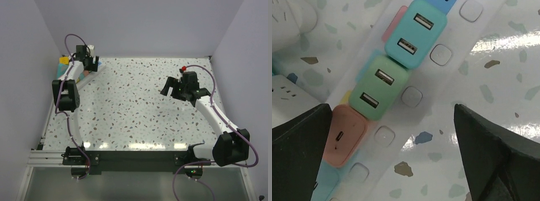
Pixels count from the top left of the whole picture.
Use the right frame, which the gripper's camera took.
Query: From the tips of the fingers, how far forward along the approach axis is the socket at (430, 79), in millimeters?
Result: Approximately 37 mm.
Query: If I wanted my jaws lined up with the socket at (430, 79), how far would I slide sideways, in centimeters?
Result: 3.0 cm right, more or less.
